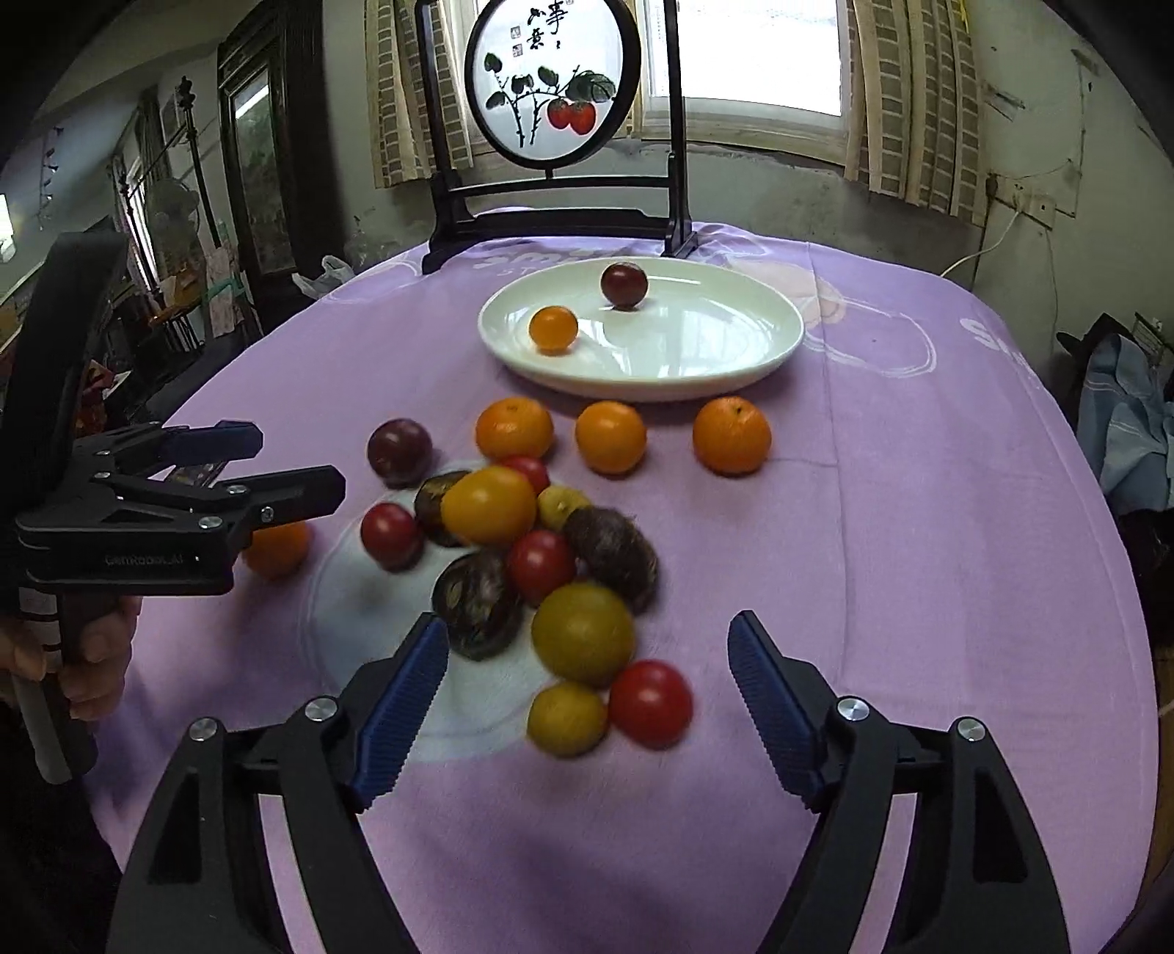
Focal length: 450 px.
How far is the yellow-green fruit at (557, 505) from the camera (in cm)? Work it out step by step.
Actual span ≈ 2.2 cm
Edge pixels: (541, 521), (576, 490)
Apparent span = √((576 - 541)² + (521 - 490)²) = 47 px
Distance from the camera = focal length · actual span / apparent span = 450 · 2.2 / 47 = 21.1 cm
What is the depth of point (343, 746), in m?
0.063
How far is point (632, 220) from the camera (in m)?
0.485
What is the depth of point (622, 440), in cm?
23.0
